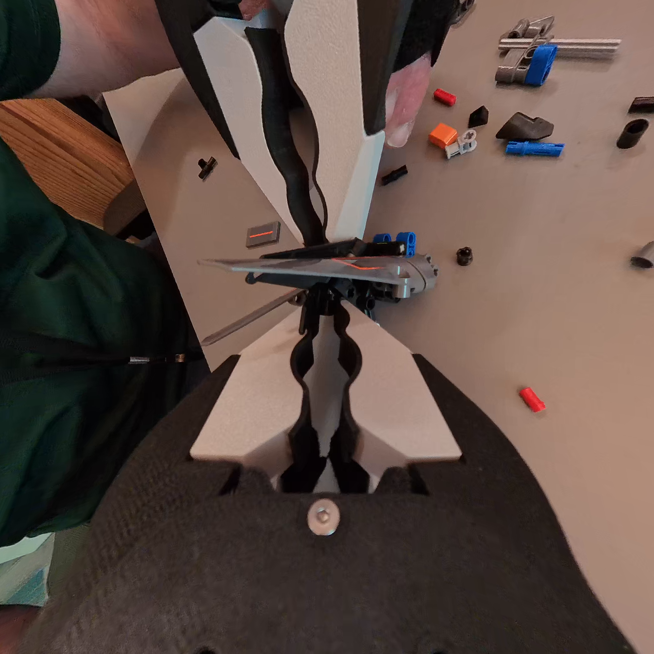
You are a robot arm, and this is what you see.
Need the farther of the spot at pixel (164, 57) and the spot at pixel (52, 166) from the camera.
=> the spot at pixel (52, 166)
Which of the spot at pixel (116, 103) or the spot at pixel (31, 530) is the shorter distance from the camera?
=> The spot at pixel (31, 530), I think.
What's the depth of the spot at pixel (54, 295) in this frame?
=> About 0.238m from the camera.
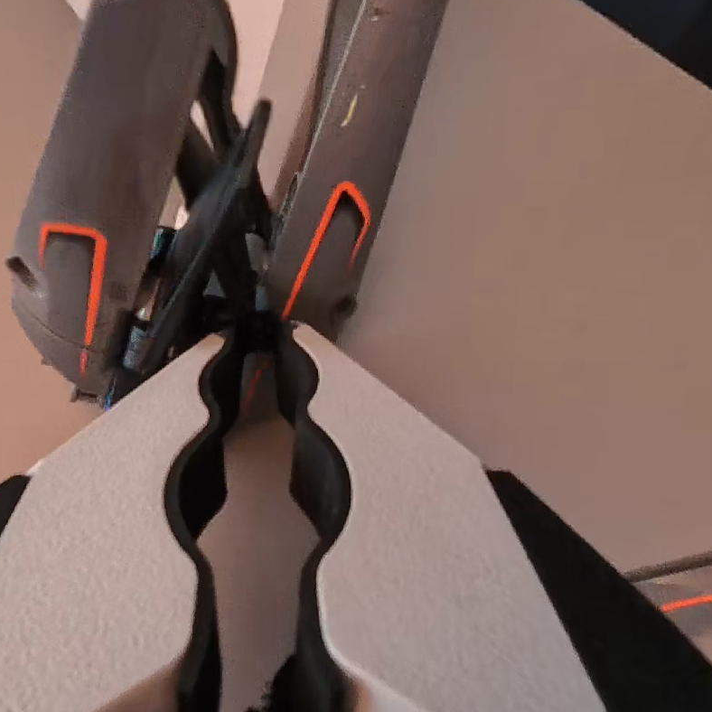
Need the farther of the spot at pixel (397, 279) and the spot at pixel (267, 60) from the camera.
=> the spot at pixel (397, 279)
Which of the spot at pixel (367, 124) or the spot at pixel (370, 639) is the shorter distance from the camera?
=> The spot at pixel (370, 639), I think.
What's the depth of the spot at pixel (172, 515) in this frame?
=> About 0.084m from the camera.
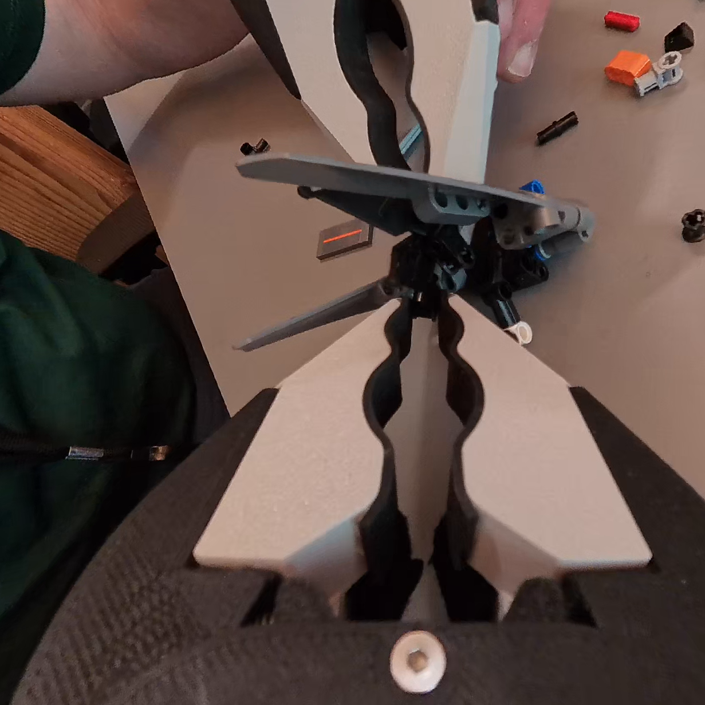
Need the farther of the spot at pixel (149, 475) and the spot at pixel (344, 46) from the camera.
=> the spot at pixel (149, 475)
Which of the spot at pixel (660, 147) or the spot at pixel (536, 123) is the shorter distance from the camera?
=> The spot at pixel (660, 147), I think.
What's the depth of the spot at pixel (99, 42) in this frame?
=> About 0.342m from the camera.
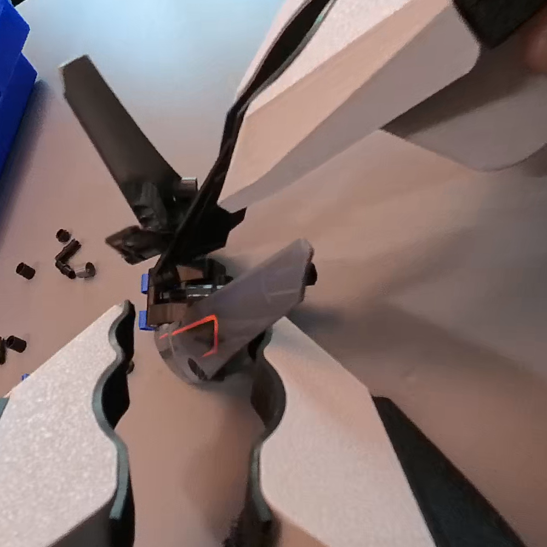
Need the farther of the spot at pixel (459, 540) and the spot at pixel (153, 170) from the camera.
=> the spot at pixel (153, 170)
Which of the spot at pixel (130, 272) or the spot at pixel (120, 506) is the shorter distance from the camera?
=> The spot at pixel (120, 506), I think.
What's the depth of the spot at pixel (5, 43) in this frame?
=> About 0.313m from the camera.
